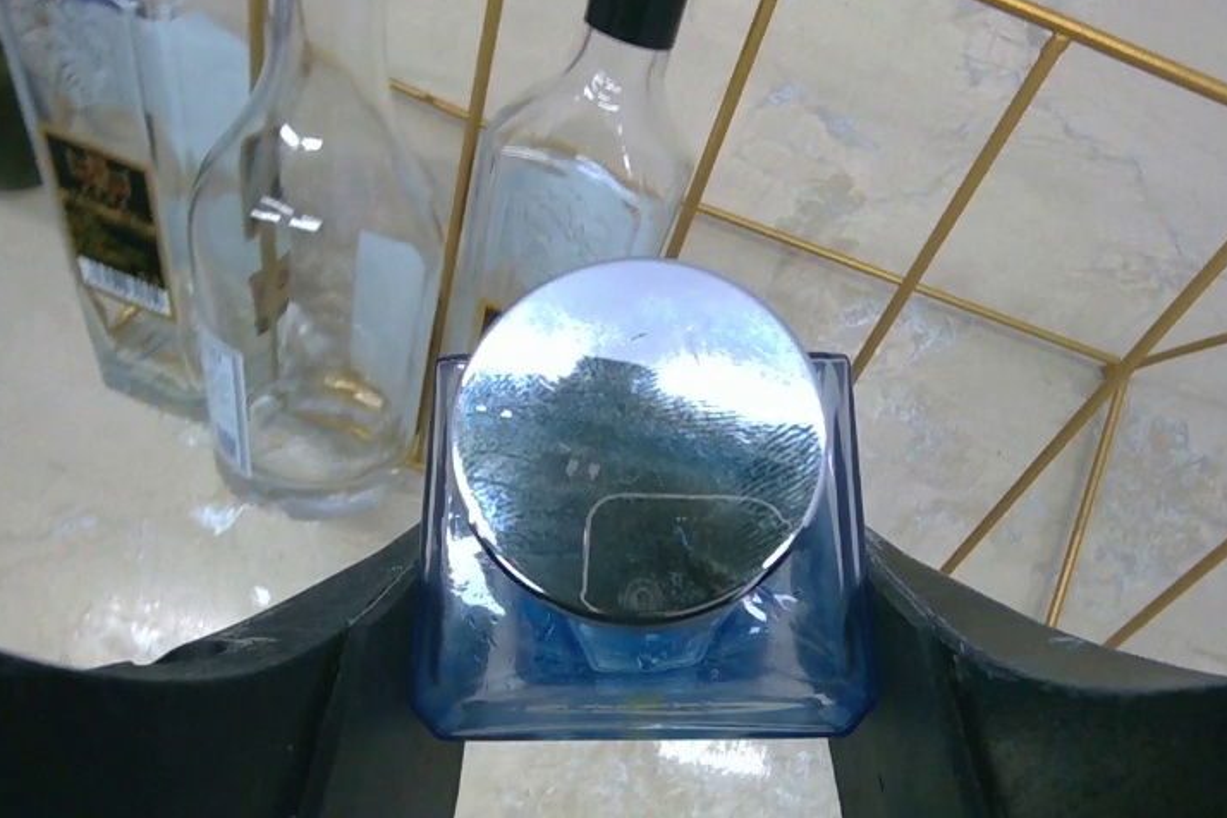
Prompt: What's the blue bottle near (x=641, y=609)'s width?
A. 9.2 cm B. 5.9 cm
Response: B.

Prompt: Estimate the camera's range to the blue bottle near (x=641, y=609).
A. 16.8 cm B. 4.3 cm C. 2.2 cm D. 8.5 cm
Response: D.

